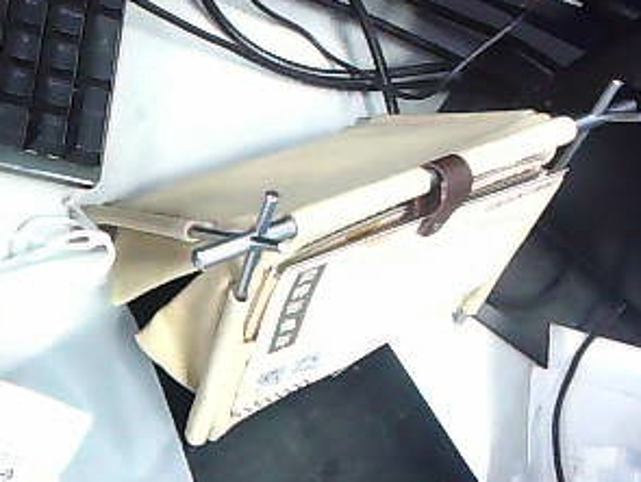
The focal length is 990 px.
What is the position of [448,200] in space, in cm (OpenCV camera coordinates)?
(5.3, -1.7, 42.8)

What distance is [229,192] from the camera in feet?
1.461

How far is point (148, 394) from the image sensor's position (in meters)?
0.480

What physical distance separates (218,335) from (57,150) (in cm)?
12.6

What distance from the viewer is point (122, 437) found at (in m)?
0.468

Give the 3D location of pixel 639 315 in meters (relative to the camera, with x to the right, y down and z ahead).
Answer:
(0.190, 0.044, 0.633)

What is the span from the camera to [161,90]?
53.8 centimetres

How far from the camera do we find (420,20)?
64.3 cm

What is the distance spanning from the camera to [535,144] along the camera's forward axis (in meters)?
0.457

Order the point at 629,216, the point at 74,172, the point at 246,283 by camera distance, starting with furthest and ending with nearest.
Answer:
the point at 629,216 → the point at 74,172 → the point at 246,283

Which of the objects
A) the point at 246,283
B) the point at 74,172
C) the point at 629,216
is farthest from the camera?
the point at 629,216

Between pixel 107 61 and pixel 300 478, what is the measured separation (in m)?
0.233

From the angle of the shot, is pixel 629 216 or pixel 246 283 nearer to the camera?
pixel 246 283

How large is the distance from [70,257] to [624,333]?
0.344 metres

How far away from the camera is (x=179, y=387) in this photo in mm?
487

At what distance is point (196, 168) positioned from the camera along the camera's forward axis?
0.535 meters

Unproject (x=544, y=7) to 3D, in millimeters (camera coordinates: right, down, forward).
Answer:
(111, -117, 510)

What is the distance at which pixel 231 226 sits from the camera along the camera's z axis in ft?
1.268

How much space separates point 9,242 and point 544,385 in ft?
1.053

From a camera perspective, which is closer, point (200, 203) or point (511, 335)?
point (200, 203)

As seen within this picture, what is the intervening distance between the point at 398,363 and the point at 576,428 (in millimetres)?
110

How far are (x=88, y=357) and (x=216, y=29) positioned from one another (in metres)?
0.209

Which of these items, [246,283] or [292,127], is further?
[292,127]
